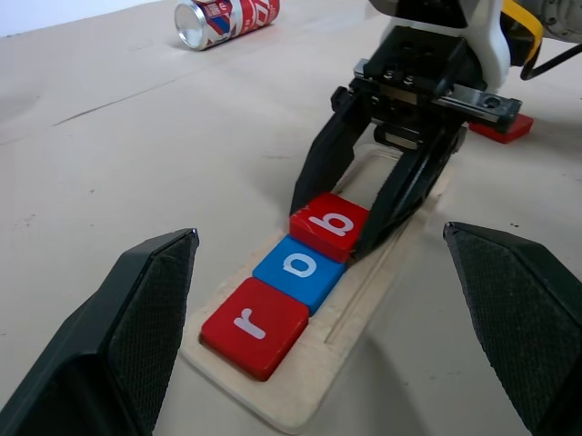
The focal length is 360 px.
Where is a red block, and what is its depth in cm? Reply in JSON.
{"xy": [259, 322], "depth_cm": 13.4}
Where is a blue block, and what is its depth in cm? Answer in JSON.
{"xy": [294, 268], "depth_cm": 15.3}
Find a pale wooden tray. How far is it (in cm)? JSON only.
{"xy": [289, 397], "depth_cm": 11.9}
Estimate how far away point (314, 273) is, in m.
0.15
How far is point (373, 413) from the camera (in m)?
0.12
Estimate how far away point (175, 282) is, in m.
0.09
